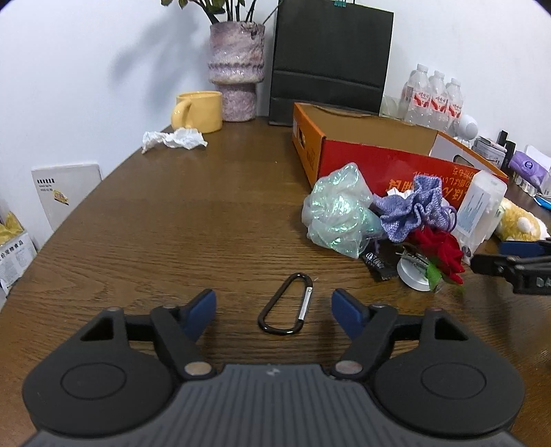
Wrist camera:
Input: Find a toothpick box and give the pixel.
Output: I'd need a view that shows the toothpick box, and this one doesn't.
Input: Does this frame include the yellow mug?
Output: Yes.
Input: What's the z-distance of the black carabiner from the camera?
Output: It's roughly 17.4 centimetres from the lens.
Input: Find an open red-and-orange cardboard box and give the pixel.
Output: (348, 151)
